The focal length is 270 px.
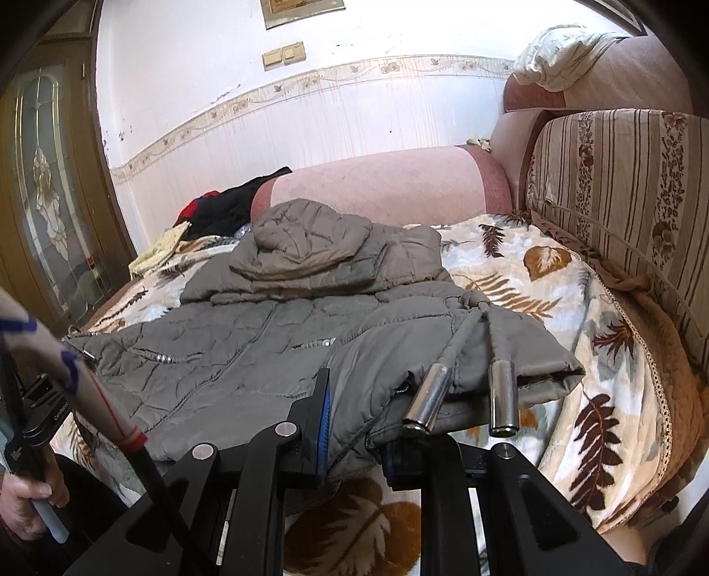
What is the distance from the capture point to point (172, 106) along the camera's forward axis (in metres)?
0.78

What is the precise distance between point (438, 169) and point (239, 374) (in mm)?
713

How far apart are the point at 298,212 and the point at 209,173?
79.4 cm

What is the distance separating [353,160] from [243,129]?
50.3 centimetres

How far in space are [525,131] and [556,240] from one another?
0.38 m

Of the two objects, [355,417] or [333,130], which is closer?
[355,417]

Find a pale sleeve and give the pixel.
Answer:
[40,350]

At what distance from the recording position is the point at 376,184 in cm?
69.6

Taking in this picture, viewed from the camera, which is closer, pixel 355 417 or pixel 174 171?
pixel 355 417

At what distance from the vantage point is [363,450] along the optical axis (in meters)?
0.09

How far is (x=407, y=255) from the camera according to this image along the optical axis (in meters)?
0.42

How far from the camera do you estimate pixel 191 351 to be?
0.34 m

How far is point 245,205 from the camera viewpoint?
0.86m

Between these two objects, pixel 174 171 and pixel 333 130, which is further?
pixel 174 171

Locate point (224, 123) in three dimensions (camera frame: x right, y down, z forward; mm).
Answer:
(-514, -744, 844)

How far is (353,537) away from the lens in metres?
0.15

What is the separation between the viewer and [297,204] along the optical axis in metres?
0.51

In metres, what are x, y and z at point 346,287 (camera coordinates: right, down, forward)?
(-0.005, -0.027, 0.397)
